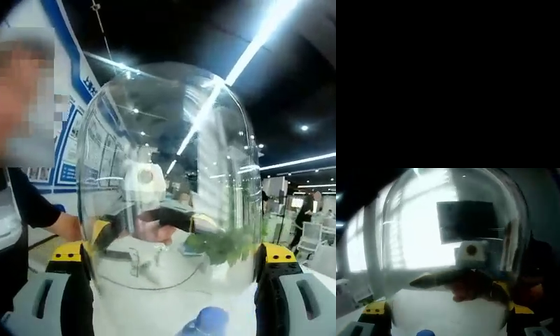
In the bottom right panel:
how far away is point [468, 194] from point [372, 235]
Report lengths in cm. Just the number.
216.3

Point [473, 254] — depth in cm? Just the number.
24.6

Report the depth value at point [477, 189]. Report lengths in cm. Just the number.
117.7

